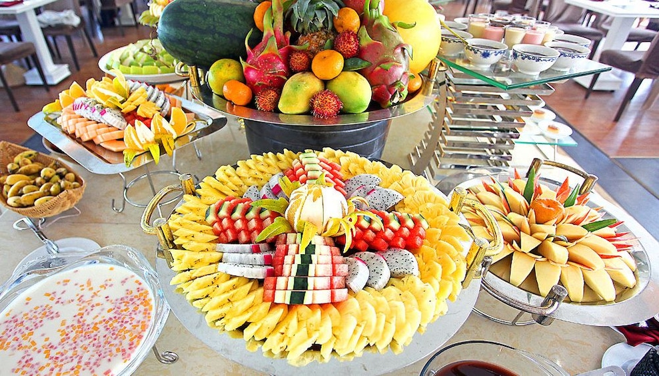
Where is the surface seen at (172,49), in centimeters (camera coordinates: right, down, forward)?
(-50, -44, 112)

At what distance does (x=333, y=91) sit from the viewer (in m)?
0.94

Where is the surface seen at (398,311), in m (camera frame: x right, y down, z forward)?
(0.11, 0.20, 0.58)

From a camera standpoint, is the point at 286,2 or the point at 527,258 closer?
the point at 527,258

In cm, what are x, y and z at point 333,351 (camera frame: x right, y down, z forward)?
(1, 27, 58)

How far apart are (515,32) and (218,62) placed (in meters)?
0.92

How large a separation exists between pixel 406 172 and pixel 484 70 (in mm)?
392

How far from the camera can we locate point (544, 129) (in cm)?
136

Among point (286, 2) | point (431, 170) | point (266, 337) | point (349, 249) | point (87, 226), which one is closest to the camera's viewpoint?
point (266, 337)

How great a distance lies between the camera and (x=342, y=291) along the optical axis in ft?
2.00

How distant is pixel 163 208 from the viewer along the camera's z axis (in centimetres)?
123

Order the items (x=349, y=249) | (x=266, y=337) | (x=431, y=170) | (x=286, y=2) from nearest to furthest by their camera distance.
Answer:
(x=266, y=337)
(x=349, y=249)
(x=286, y=2)
(x=431, y=170)

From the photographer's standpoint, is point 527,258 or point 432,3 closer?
point 527,258

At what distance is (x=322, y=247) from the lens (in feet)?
2.14

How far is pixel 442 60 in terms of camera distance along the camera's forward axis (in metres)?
1.12

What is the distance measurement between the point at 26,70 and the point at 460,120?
419 centimetres

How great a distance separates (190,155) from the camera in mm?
1539

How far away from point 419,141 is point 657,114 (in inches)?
106

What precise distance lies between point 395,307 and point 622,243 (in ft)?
2.23

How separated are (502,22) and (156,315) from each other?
1422mm

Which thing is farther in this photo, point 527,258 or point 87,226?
point 87,226

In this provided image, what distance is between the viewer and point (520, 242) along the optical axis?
84 cm

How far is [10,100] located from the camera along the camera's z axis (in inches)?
111
